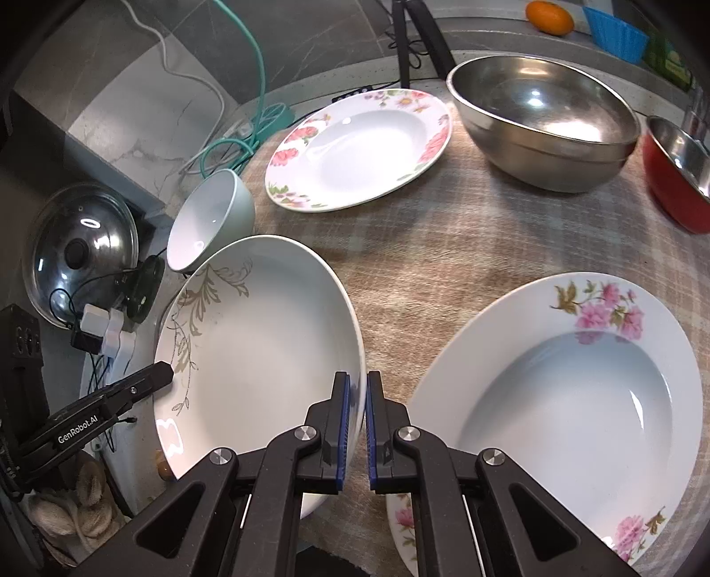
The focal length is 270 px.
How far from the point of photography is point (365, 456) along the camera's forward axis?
153 millimetres

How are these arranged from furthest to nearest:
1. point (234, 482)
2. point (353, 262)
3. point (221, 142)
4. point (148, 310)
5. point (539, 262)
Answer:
1. point (148, 310)
2. point (221, 142)
3. point (353, 262)
4. point (539, 262)
5. point (234, 482)

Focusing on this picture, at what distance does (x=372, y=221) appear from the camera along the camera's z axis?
204 millimetres

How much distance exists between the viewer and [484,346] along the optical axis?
0.123 metres

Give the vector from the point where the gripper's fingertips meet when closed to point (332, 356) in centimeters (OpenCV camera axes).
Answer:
(-1.4, -1.1, 1.5)

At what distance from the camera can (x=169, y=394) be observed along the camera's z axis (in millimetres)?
170

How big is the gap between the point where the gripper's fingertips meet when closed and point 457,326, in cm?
7.1

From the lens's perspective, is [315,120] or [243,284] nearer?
[243,284]

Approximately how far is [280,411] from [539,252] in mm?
190

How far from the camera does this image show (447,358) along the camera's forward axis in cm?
12.6

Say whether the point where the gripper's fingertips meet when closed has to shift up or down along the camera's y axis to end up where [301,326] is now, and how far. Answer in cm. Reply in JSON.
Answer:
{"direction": "up", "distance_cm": 2.6}

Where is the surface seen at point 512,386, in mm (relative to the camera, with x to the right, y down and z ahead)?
(81, 40, 121)

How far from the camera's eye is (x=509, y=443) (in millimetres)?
118

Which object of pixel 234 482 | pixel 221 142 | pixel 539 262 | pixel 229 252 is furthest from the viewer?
pixel 221 142

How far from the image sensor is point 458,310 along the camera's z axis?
16.0cm

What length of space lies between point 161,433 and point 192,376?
0.180 ft

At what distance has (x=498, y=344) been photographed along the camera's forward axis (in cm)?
12.1

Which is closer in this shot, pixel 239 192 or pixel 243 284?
pixel 243 284

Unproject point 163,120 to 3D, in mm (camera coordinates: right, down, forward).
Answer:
(-364, -354, 326)

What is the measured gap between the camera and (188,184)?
0.418m

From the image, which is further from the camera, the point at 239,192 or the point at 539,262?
the point at 239,192

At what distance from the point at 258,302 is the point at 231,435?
9.4 cm

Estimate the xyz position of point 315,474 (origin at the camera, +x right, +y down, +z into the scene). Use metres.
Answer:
(-0.011, 0.045, 0.064)

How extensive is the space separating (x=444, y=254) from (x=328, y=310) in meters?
0.088

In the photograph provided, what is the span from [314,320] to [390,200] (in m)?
0.115

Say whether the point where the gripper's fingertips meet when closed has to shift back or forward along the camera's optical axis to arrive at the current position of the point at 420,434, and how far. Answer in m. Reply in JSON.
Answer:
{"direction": "back", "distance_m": 0.053}

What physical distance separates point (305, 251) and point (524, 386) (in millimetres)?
137
